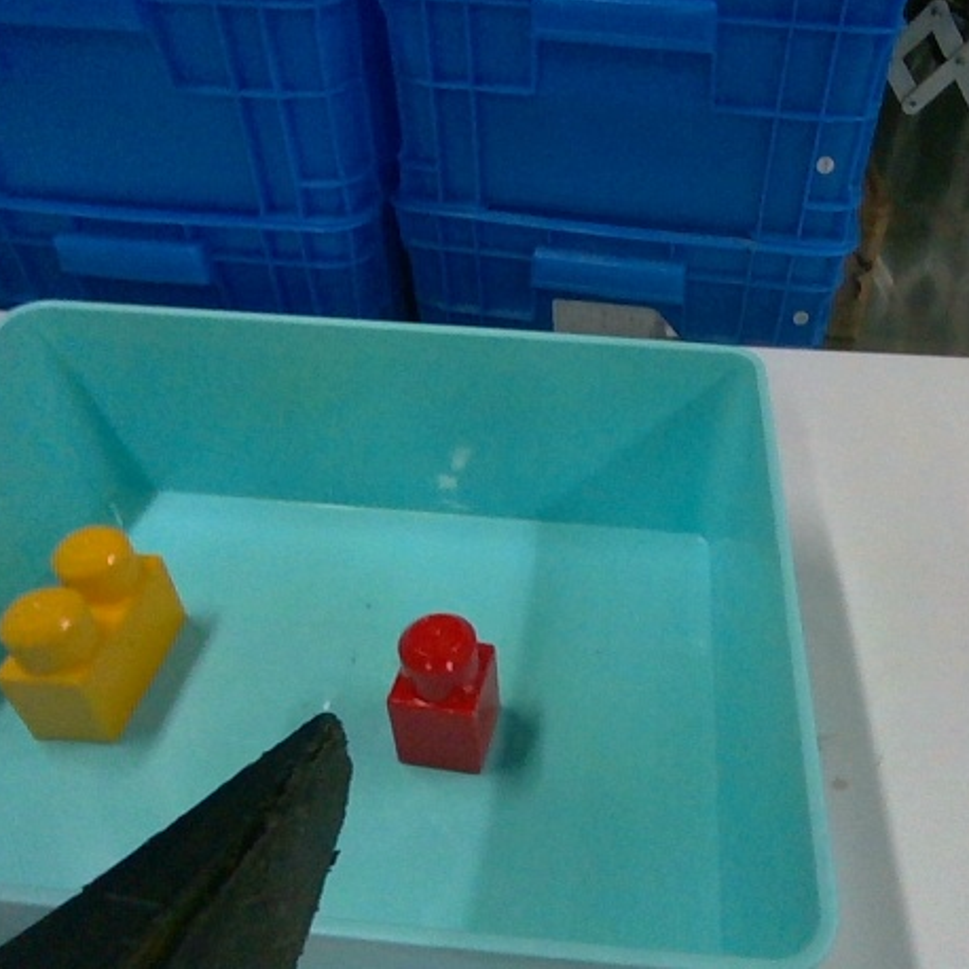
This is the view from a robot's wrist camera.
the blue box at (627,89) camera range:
0.51 m
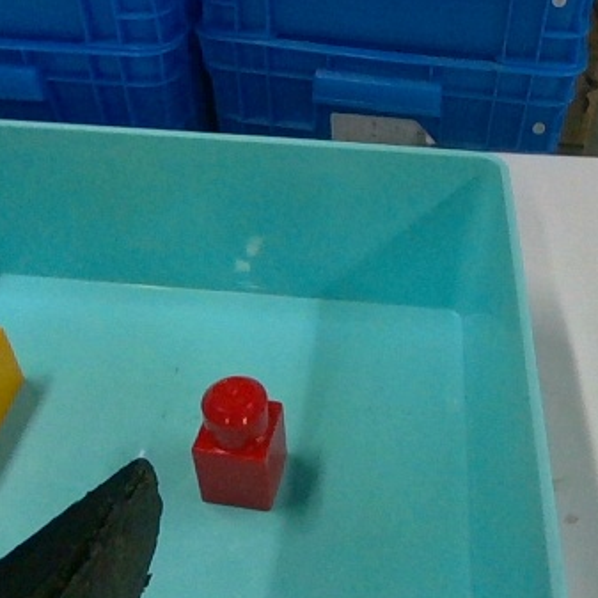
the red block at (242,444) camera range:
0.28 m
